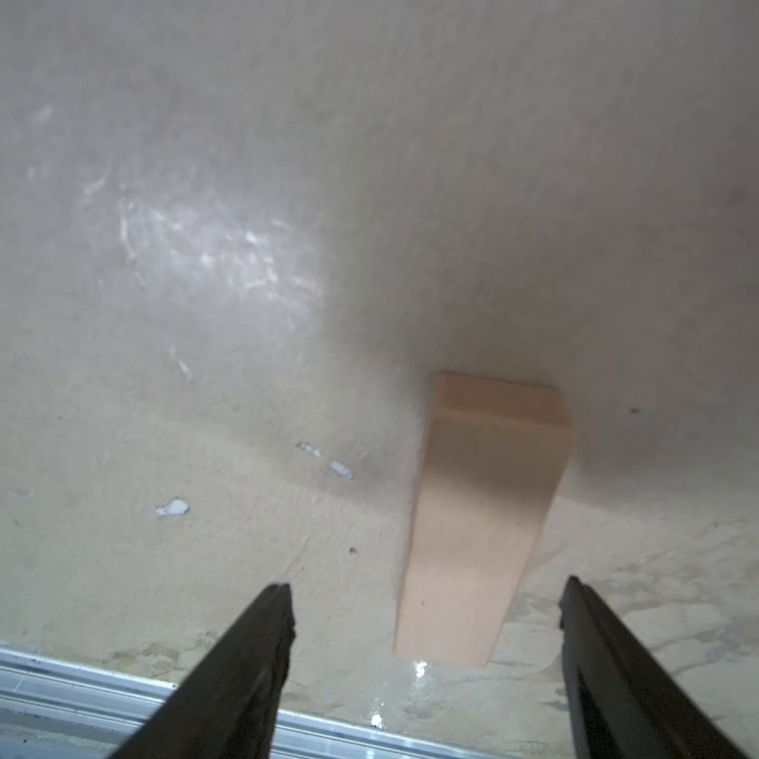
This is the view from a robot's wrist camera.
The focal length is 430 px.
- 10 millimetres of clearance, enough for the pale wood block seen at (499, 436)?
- no
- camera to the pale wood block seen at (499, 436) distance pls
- about 0.085 metres
